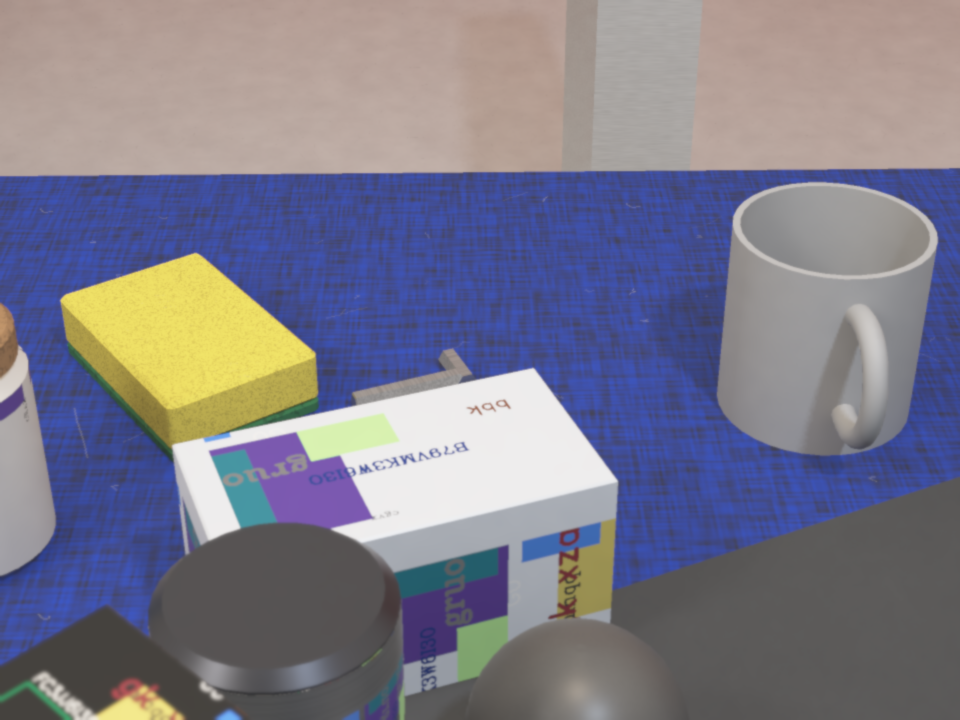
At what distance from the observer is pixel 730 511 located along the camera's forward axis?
0.665m

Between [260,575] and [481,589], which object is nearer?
[260,575]

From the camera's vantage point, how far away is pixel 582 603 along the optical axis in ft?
1.911

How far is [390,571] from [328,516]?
9.7cm

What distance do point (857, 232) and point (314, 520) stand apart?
0.998ft

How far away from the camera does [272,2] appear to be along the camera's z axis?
3.181 meters

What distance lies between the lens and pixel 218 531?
53.5cm

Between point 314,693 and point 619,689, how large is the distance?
0.359 feet

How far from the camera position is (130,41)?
3020mm

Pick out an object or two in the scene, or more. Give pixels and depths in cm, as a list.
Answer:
- hex key (419, 383): 72.8 cm
- sponge (189, 353): 70.7 cm

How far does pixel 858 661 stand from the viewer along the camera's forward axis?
1.935ft

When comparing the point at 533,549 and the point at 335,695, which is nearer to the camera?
the point at 335,695

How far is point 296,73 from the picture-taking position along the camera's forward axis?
2899mm

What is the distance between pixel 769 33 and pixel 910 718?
102.90 inches

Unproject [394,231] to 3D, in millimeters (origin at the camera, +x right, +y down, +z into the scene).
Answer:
(-44, -66, 860)

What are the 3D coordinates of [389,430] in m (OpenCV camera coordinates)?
(-0.031, 0.025, 0.582)

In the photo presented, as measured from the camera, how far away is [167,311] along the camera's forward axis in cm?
73.6

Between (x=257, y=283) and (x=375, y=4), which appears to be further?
(x=375, y=4)
